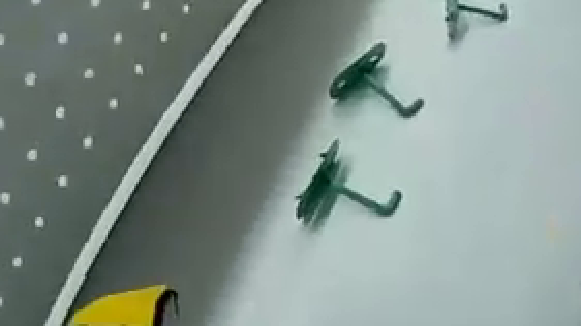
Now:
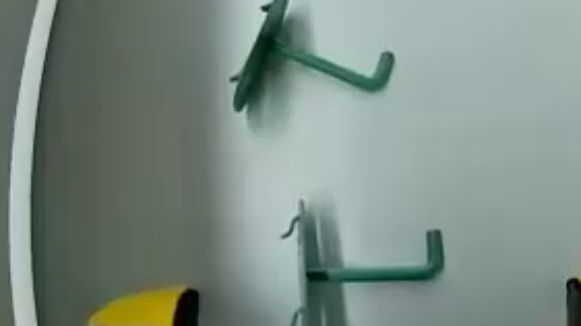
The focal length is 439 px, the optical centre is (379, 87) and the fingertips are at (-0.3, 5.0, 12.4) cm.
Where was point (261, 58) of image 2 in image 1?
[354, 78]
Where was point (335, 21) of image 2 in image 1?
[403, 80]
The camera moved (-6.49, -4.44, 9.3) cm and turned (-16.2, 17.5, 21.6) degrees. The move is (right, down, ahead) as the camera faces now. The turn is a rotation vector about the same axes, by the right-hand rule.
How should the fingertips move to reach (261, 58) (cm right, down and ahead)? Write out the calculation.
In image 1: (354, 78)
Lens distortion: small
Without the rotation = (354, 78) rotated by (16.2, -17.5, -21.6) degrees = (184, -15)
Shift in x = 184 - 261 = -77 px
Pixels from centre = 184 - 379 = -195 px
Depth = (focal length * move right - pixels from centre * move ahead) / shift = (439 * (-6.49) - (-195) * 9.3) / (-77) = (-2849.11 - (-1813.5)) / (-77) = -1035.61 / (-77) = 13.4 cm
Right of the camera = (x - centre x) * depth / focal length = (261 - 379) * 13.4 / 439 = -3.6 cm
Down from the camera = (y - centre y) * depth / focal length = (58 - 87) * 13.4 / 439 = -0.9 cm
Offset = (right, down, depth) - fingertips = (-3.6, -0.9, 13.4) - (-0.3, 5.0, 12.4) = (-3.3, -5.9, 1.0) cm
If I closed now, would that point be between the fingertips? no
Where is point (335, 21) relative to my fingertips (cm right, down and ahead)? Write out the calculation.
In image 1: (403, 80)
Lens distortion: small
Without the rotation = (403, 80) rotated by (16.2, -17.5, -21.6) degrees = (237, -31)
Shift in x = 237 - 335 = -98 px
Pixels from centre = 237 - 379 = -142 px
Depth = (focal length * move right - pixels from centre * move ahead) / shift = (439 * (-6.49) - (-142) * 9.3) / (-98) = (-2849.11 - (-1320.6)) / (-98) = -1528.51 / (-98) = 15.6 cm
Right of the camera = (x - centre x) * depth / focal length = (335 - 379) * 15.6 / 439 = -1.6 cm
Down from the camera = (y - centre y) * depth / focal length = (21 - 87) * 15.6 / 439 = -2.3 cm
Offset = (right, down, depth) - fingertips = (-1.6, -2.3, 15.6) - (-0.3, 5.0, 12.4) = (-1.3, -7.3, 3.2) cm
If I closed now, would that point be between the fingertips? no
